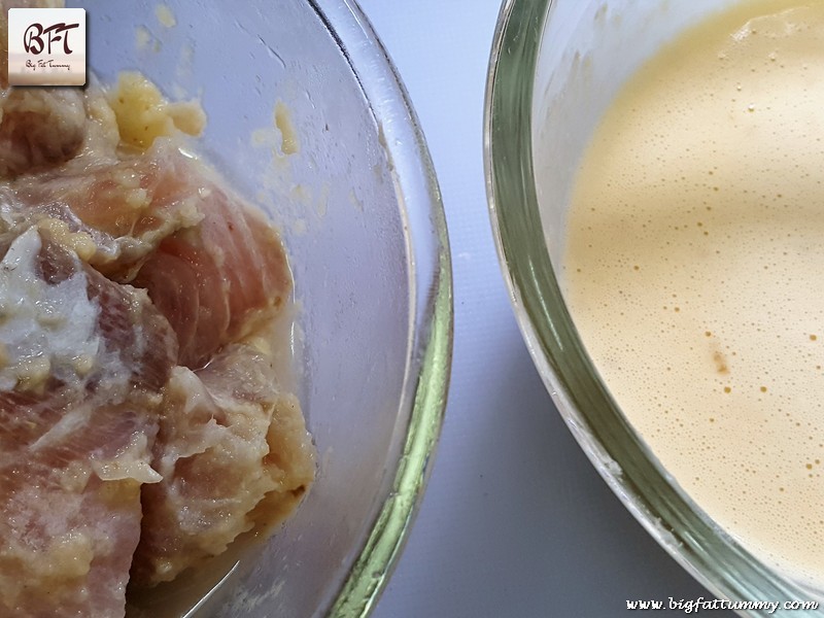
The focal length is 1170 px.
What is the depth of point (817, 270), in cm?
28.8
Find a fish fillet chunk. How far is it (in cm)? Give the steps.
Position in the image: (220, 461)
Opposite edges: (157, 583), (270, 358)
Span in pixels = sqrt((270 - 157)^2 + (583 - 358)^2) = 252 px
Actual span: about 5.5 cm
Depth = focal length * actual span / span in pixels = 1170 * 5.5 / 252 = 25.5 cm
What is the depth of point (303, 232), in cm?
29.6
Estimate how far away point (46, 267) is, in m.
0.250
